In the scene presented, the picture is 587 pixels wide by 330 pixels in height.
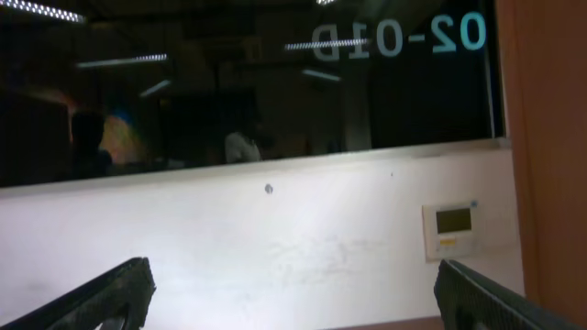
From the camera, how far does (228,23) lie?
0.68 m

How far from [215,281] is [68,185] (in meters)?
0.39

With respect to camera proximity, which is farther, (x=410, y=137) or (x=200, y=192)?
(x=410, y=137)

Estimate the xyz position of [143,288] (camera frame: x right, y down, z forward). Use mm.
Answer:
(-45, 38, 90)

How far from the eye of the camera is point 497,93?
70.8 cm

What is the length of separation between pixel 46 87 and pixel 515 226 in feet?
3.65

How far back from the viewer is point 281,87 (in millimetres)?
687

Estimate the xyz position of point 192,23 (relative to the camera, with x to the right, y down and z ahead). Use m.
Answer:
(-0.226, -0.321, 0.676)

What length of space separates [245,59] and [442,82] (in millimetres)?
470

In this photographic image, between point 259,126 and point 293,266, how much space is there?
1.064 ft

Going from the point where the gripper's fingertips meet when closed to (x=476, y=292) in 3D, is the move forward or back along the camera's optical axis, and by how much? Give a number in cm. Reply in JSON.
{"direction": "back", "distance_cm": 2.1}

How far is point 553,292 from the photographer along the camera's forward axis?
2.063 feet

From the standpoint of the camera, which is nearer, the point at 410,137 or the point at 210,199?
the point at 210,199

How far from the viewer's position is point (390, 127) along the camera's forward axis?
2.299ft

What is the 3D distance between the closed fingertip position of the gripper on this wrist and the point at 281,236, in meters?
0.58

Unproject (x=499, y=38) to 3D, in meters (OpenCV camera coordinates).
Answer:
(0.494, -0.298, 0.697)

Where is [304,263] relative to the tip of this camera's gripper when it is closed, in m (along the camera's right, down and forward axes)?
(0.029, 0.186, 0.565)

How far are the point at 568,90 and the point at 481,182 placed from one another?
9.19 inches

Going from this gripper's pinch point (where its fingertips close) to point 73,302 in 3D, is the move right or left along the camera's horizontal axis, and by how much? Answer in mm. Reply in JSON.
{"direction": "left", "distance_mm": 47}

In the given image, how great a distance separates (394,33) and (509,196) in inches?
18.17

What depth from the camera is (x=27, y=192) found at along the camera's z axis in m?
0.64

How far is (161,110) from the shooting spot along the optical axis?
675mm

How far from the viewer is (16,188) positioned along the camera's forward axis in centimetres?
64.7

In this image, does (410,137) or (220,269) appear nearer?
(220,269)

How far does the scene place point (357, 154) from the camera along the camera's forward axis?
67.7 cm
